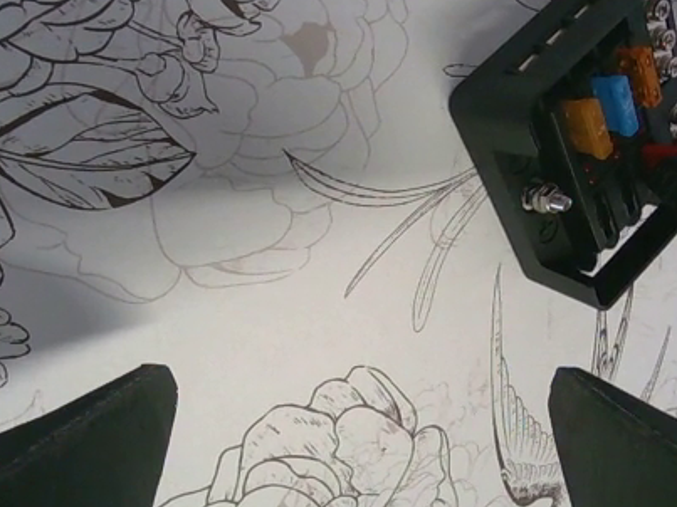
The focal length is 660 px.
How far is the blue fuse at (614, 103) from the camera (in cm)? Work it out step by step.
Physical size ≈ 1.8 cm
Edge pixels: (608, 75), (622, 134)
Apparent size = √((622 − 608)² + (134 − 75)²) = 61 px
Distance = focal length × physical size / apparent size = 660 × 1.8 / 61 = 19.5 cm
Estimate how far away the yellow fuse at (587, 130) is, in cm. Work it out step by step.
Physical size ≈ 1.7 cm
Edge pixels: (580, 99), (594, 156)
Apparent size = √((594 − 580)² + (156 − 99)²) = 59 px
Distance = focal length × physical size / apparent size = 660 × 1.7 / 59 = 19.0 cm
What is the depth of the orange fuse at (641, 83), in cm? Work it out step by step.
Physical size ≈ 1.8 cm
Edge pixels: (632, 47), (647, 106)
Apparent size = √((647 − 632)² + (106 − 47)²) = 61 px
Distance = focal length × physical size / apparent size = 660 × 1.8 / 61 = 19.5 cm
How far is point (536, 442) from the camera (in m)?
0.283
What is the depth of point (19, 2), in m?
0.129
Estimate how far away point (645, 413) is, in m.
0.109
